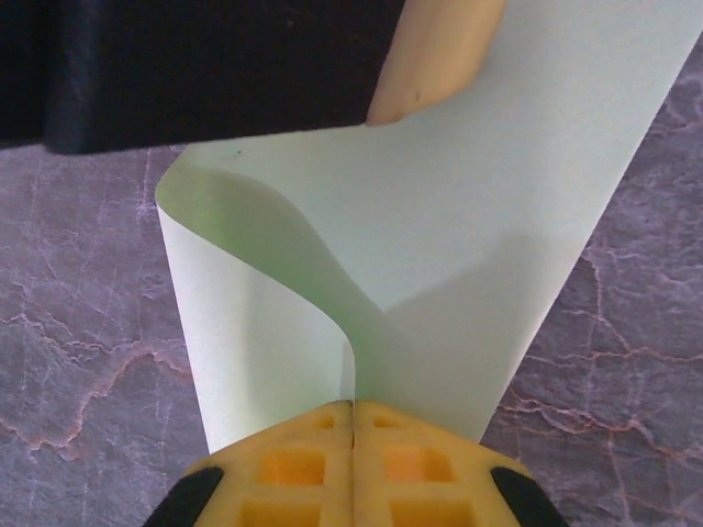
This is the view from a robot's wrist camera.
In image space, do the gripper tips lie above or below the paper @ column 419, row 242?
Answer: Below.
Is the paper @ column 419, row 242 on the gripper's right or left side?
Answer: Right.
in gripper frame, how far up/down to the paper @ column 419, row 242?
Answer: Up by 3.6 cm.
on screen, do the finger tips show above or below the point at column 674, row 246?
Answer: Below.
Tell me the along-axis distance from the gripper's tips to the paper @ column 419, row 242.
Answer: 1.6 cm.
